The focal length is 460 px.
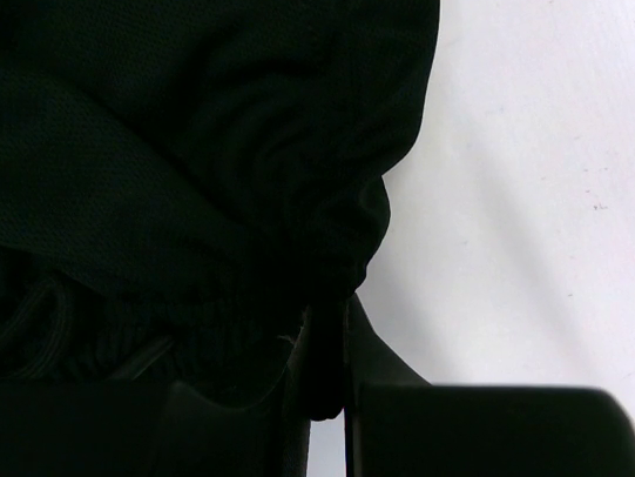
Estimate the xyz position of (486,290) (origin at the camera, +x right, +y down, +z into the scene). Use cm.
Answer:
(7.4, 2.3, 19.8)

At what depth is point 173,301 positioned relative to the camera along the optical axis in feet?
0.553

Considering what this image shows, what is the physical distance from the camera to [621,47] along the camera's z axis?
173 millimetres

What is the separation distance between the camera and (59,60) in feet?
0.479

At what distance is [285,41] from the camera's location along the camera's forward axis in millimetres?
150

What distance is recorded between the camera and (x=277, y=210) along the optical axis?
0.164 metres

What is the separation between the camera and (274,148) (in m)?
0.159

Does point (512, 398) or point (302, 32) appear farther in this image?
point (302, 32)

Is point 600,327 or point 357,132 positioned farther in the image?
point 600,327

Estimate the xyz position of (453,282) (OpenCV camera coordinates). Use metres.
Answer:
(0.058, 0.019, 0.193)

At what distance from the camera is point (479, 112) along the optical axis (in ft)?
0.561

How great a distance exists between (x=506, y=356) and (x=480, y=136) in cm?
10.6

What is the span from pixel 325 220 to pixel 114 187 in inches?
2.71

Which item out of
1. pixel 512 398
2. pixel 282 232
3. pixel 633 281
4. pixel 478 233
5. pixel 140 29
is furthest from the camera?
pixel 633 281

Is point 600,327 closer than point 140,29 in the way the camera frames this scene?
No

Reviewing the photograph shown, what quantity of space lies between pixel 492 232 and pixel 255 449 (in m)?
0.160

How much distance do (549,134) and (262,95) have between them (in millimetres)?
115

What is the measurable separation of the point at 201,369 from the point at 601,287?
184mm

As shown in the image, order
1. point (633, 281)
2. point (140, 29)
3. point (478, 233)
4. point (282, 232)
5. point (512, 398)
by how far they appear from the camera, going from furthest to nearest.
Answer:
point (633, 281), point (478, 233), point (282, 232), point (140, 29), point (512, 398)

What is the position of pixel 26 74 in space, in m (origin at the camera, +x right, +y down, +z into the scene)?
(-0.087, -0.049, 0.143)

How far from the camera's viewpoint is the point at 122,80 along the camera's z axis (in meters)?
0.148

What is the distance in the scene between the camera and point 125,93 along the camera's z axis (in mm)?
149

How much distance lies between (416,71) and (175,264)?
10.5 centimetres
